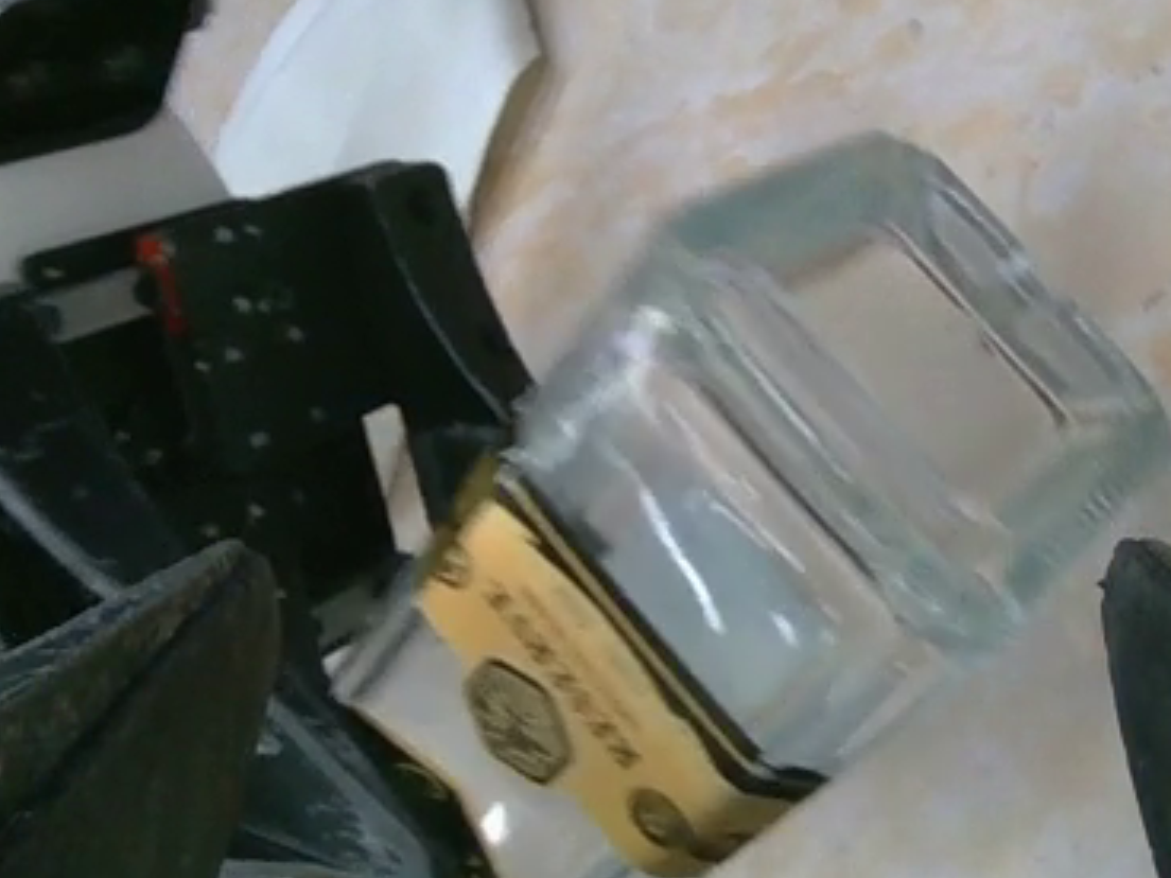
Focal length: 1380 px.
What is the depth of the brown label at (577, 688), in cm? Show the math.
True size ≈ 5.5 cm
Edges: (441, 551), (734, 847)
Apparent size = √((734 - 441)² + (847 - 551)²) = 416 px
Depth = focal length · true size / apparent size = 1380 · 5.5 / 416 = 18.2 cm
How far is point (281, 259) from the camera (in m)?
0.269
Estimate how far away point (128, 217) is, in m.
0.259
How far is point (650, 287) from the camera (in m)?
0.162
